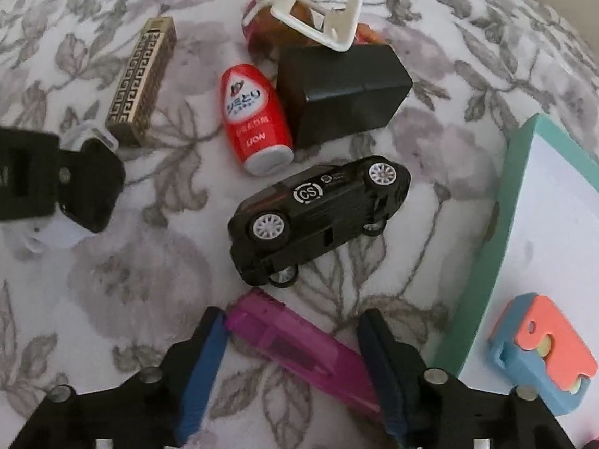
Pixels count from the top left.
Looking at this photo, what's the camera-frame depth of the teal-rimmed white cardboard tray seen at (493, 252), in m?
Maybe 0.115 m.

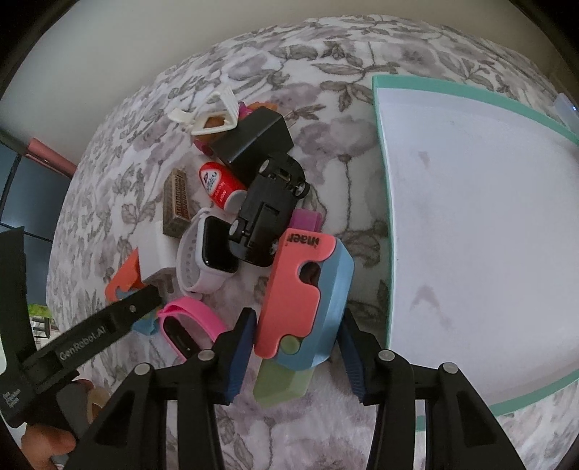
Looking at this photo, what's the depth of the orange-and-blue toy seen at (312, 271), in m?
Maybe 0.111 m.

